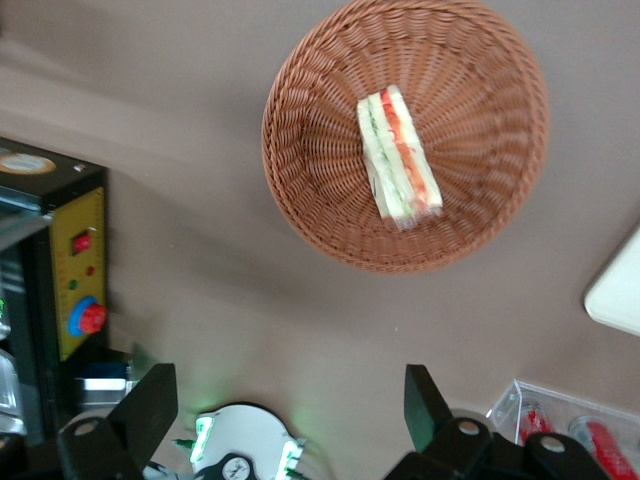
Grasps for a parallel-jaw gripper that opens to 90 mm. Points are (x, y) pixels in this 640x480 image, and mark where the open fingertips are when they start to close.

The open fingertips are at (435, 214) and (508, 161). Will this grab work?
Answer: No

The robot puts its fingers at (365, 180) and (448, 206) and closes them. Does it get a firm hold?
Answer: Yes

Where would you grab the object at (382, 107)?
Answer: [[379, 216], [441, 162]]

